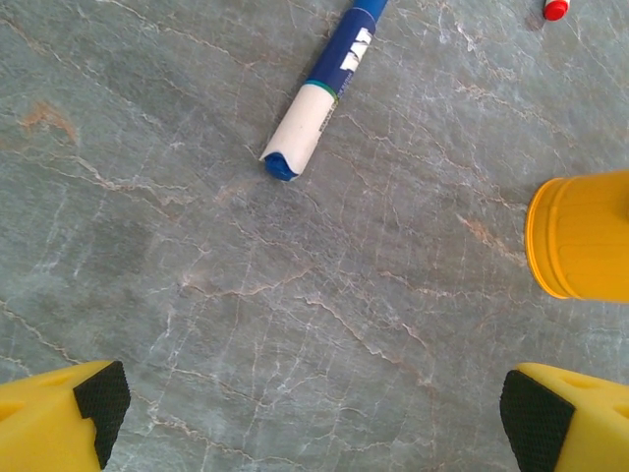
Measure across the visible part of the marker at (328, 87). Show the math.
Physical size ≈ 1.8 cm
Edge pixels: (309, 76), (341, 95)
Size in pixels = √((341 - 309)² + (95 - 76)²) = 37 px
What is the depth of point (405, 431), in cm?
22.0
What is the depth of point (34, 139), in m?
0.142
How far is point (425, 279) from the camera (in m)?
0.230
